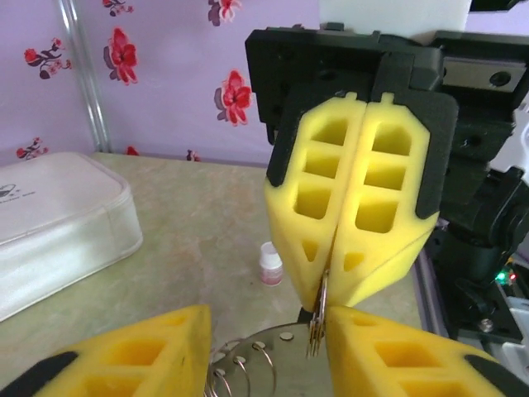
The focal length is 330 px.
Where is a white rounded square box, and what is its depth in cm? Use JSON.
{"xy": [50, 224], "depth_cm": 37.0}
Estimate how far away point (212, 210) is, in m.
0.56
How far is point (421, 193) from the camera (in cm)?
9.2
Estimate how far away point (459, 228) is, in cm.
36.5
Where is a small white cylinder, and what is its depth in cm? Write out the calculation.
Position in the image: (270, 265)
Edges: (267, 241), (274, 285)
Apparent size = √((274 − 267)² + (285 − 241)²) = 45 px
Physical size ≈ 5.6 cm
Depth = focal length × physical size ÷ apparent size = 330 × 5.6 ÷ 45 = 41.1 cm
